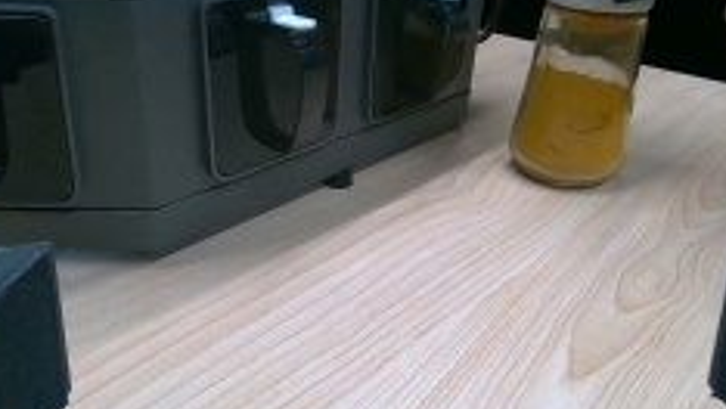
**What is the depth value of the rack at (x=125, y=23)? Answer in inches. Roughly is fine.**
The depth is 10 in.

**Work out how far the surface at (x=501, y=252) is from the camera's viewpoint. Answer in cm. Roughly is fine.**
Roughly 33 cm.

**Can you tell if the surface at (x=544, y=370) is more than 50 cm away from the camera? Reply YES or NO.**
NO.

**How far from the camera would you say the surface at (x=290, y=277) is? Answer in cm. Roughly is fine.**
I'd estimate 30 cm.

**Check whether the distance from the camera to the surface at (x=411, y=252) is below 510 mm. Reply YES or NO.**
YES.

